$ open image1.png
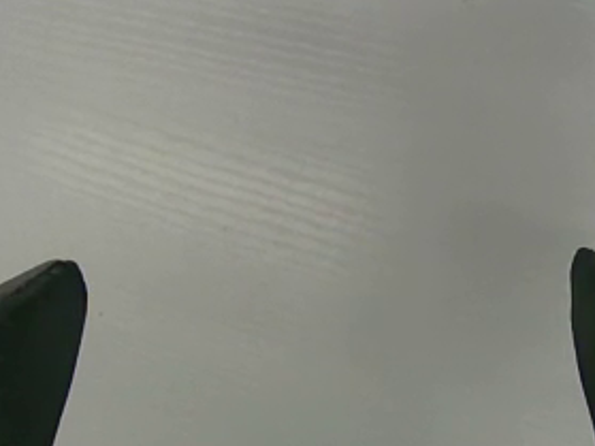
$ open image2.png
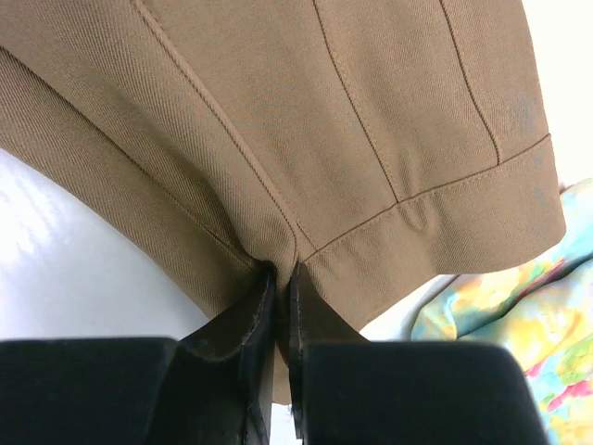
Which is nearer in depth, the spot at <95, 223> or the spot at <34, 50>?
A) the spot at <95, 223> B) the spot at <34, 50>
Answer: B
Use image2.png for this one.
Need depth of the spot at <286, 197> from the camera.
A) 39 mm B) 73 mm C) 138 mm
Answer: C
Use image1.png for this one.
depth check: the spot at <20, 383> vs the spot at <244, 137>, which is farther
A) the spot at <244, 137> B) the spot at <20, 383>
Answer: A
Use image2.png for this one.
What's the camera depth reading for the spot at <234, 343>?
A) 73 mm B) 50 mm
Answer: A
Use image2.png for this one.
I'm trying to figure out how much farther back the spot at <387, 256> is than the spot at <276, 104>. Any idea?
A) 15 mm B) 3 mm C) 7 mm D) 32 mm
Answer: D
